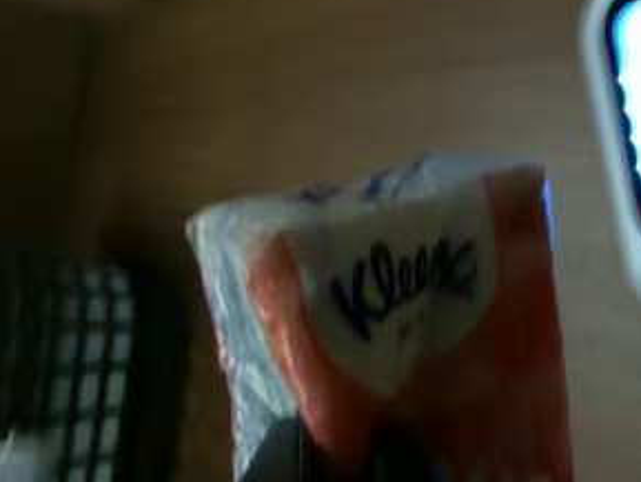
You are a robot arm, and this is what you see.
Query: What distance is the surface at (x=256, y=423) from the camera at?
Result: 95 mm.
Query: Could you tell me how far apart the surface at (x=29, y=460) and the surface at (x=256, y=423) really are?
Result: Close to 311 mm.
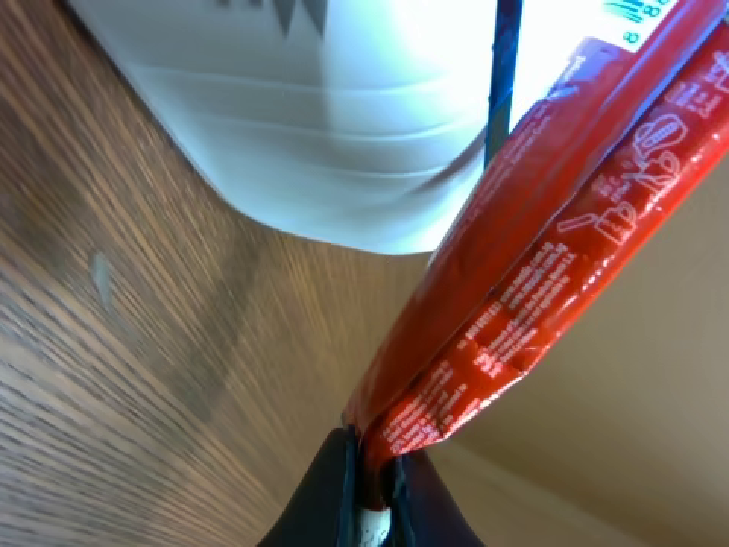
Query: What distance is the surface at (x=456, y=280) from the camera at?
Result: 73 mm.
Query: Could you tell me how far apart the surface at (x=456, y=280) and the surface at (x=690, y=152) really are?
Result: Close to 34 mm.
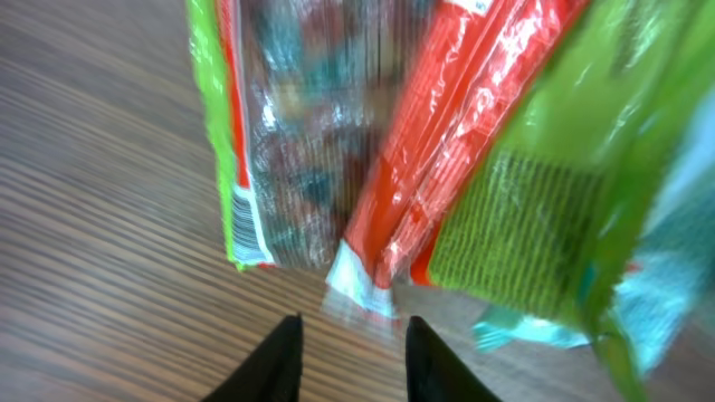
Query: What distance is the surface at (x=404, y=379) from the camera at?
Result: 194 mm.
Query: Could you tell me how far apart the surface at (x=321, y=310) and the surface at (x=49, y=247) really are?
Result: Close to 145 mm.
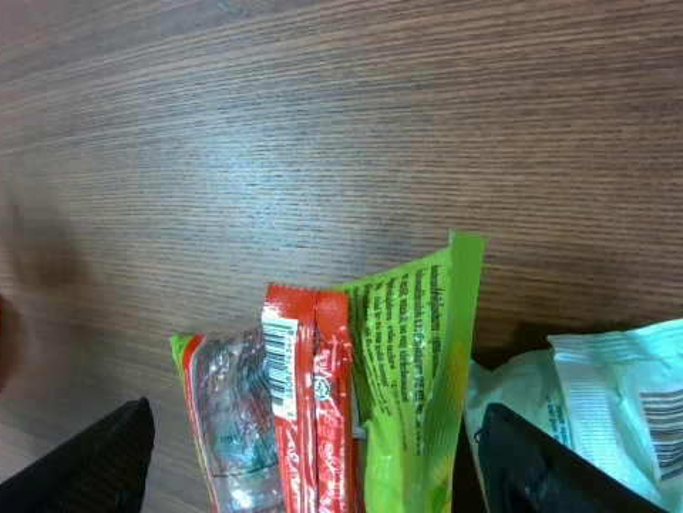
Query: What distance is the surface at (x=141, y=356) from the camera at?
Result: 238 mm.
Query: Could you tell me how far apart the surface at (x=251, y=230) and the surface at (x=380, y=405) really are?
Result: Close to 104 mm.
